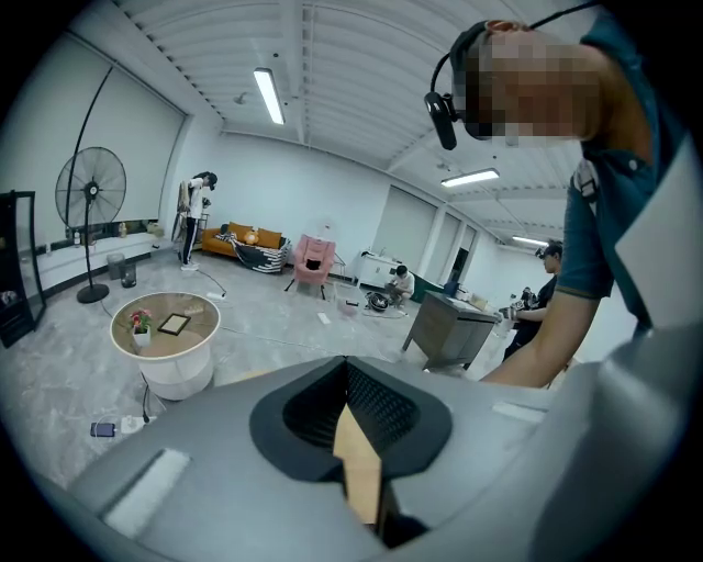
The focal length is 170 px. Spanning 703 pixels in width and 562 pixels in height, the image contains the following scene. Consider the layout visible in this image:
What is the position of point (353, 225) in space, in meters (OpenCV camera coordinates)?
(0.104, -1.259, 3.722)

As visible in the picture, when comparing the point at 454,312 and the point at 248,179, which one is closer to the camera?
the point at 454,312

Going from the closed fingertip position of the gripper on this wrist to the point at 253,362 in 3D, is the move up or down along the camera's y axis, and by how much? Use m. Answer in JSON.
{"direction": "down", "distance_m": 0.583}

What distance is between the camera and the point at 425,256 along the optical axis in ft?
14.20

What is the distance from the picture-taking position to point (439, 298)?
1.52m

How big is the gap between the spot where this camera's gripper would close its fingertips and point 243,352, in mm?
1439

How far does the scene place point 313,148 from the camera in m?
3.06

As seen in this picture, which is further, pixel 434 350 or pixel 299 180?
pixel 299 180

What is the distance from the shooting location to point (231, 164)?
2.76m

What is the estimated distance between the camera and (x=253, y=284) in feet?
7.64

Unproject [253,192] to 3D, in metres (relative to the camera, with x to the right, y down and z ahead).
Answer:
(-2.081, -1.908, 3.081)

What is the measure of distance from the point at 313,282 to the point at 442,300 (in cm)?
181.0

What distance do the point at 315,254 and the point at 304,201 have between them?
1401mm

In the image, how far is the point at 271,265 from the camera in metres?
2.92

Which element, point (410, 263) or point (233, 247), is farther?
point (410, 263)

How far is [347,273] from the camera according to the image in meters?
4.01

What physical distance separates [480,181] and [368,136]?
236.6cm

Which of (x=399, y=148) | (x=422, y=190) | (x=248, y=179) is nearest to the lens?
(x=399, y=148)

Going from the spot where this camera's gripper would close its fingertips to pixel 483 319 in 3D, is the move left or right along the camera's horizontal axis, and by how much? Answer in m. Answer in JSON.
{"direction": "right", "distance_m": 1.382}

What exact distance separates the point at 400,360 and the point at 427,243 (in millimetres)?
3645

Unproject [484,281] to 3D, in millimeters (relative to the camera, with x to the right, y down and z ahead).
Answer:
(4853, 63, 4929)

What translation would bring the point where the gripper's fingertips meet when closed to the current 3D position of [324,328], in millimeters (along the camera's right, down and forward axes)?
(-283, 509, 1731)

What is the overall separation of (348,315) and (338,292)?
35.3 centimetres

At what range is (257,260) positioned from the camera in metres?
2.87

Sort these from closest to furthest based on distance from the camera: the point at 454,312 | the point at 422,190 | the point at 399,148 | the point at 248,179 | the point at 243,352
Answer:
the point at 243,352 < the point at 454,312 < the point at 399,148 < the point at 248,179 < the point at 422,190

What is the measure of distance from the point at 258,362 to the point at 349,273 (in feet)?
10.19

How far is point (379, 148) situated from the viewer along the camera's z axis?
275.0cm
